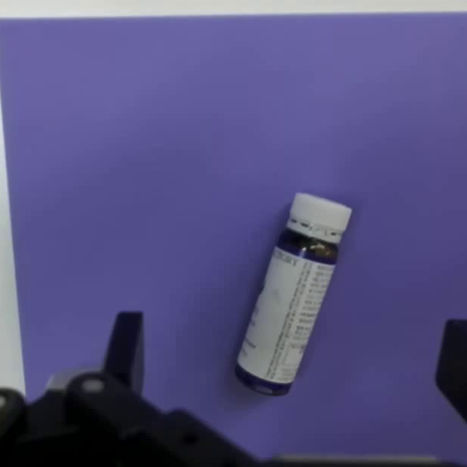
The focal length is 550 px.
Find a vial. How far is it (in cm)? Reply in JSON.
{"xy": [306, 248], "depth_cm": 20.9}
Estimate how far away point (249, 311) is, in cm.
23.2
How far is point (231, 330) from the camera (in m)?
0.234
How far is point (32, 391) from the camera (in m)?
0.239
